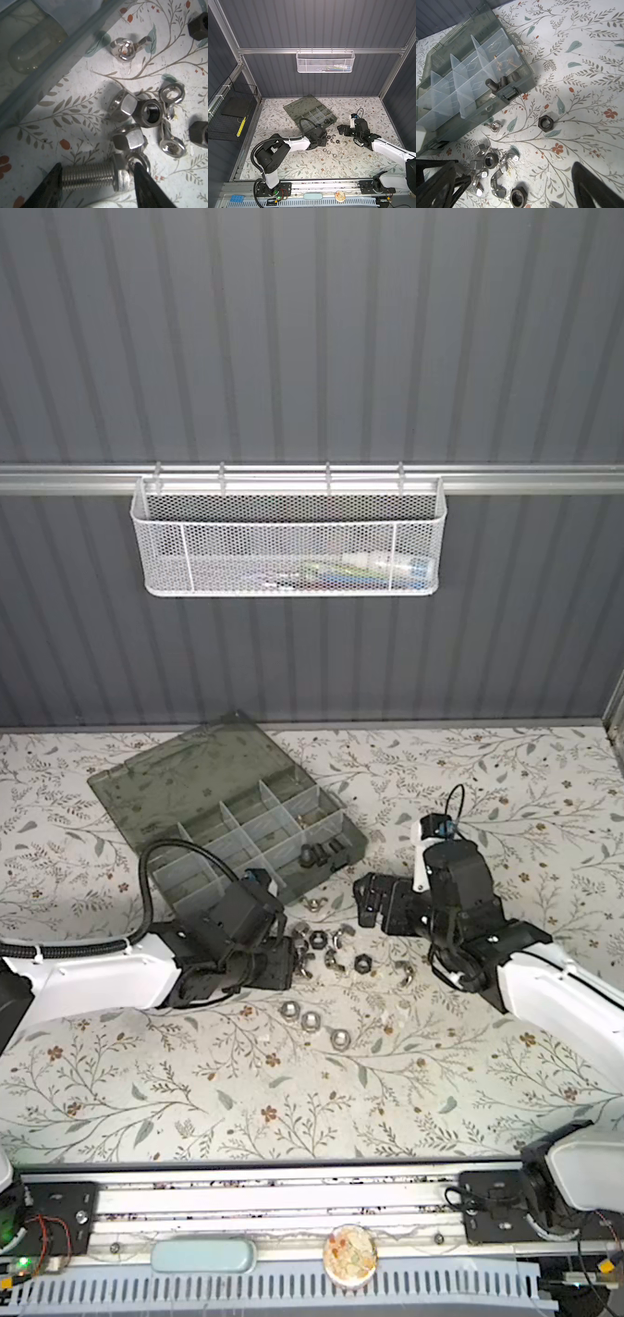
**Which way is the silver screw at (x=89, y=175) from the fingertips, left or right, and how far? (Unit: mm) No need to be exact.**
Approximately 6 mm left.

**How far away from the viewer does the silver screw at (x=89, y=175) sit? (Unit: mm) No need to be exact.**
About 91 mm.

